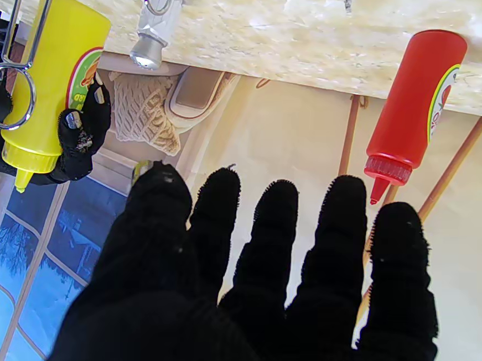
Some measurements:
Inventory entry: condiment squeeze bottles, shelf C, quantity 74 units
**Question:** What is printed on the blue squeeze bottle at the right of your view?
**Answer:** That bottle is red, not blue.

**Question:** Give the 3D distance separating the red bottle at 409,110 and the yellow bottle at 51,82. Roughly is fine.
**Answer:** approximately 291 mm

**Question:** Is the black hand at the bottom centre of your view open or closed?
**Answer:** It is open, with its fingers extended.

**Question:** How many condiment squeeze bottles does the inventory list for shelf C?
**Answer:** 74 units

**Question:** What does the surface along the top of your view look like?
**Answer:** Pale, cream-coloured and mottled

